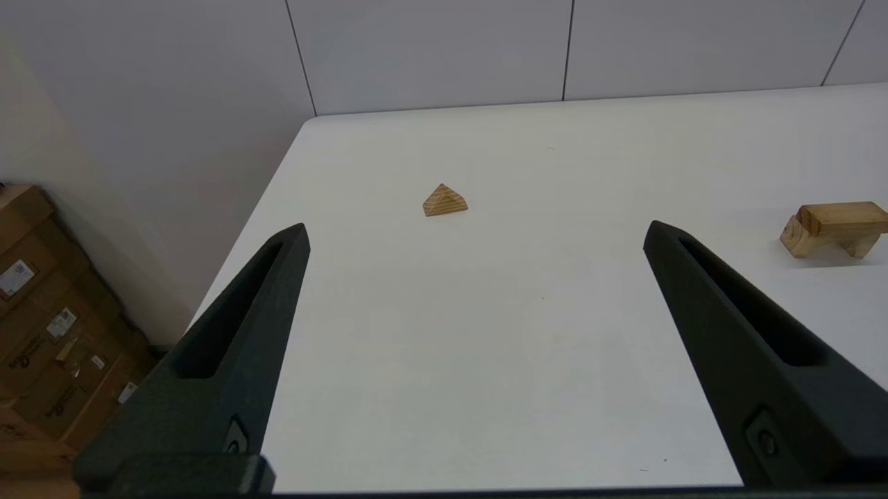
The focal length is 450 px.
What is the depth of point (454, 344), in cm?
36.5
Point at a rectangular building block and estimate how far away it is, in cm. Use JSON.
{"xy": [842, 215], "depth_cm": 38.8}
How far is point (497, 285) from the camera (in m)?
0.412
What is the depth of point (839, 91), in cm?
69.3
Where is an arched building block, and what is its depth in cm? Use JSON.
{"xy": [798, 240], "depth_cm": 40.7}
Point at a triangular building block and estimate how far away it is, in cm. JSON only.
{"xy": [445, 201], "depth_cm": 49.6}
